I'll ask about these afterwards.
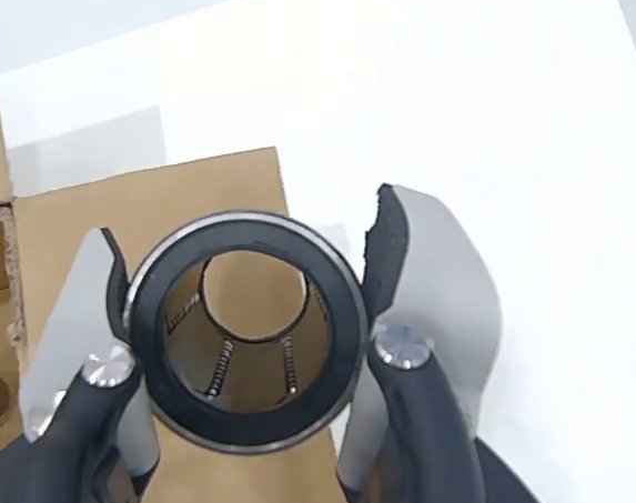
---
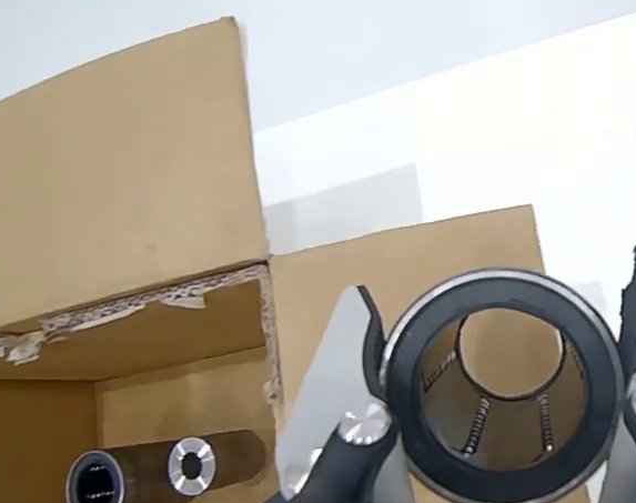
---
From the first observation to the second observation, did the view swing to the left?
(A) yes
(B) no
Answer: A
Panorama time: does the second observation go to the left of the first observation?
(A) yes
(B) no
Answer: A
